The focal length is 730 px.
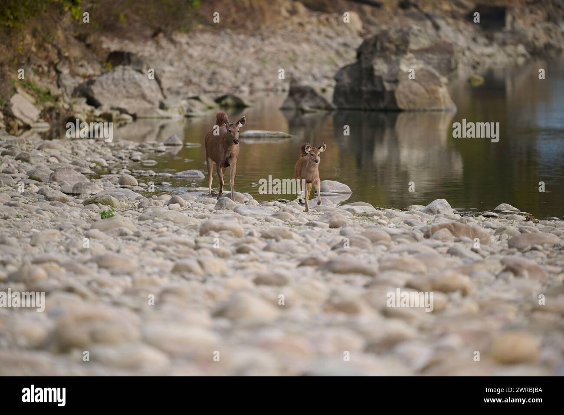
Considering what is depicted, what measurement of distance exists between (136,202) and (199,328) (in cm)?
570

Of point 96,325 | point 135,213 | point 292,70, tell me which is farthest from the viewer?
point 292,70

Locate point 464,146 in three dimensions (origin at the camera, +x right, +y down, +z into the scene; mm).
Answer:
(4589, -1541, 18391)

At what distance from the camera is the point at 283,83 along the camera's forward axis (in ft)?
122

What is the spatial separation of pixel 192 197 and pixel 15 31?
10836mm

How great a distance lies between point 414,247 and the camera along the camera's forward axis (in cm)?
702

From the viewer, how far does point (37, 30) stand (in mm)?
21562

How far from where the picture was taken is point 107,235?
24.2ft

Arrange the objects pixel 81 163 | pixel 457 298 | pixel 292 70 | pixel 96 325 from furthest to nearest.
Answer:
1. pixel 292 70
2. pixel 81 163
3. pixel 457 298
4. pixel 96 325

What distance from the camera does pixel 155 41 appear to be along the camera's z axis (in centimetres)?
3819

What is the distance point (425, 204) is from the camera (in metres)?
11.2

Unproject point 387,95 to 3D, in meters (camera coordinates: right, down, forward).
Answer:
(3.91, -4.13, 27.09)

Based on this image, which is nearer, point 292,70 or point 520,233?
point 520,233

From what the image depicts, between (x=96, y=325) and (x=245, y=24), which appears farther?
(x=245, y=24)

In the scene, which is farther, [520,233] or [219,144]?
[219,144]

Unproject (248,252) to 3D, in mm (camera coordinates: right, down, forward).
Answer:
(-315, 425, 6867)

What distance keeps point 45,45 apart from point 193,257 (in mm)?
19551

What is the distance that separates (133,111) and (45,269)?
63.1ft

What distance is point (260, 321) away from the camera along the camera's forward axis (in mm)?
4883

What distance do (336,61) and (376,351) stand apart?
40883 mm

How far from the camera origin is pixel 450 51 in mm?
38625

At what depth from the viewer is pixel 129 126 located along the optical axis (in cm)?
2217

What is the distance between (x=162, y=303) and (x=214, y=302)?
374 mm
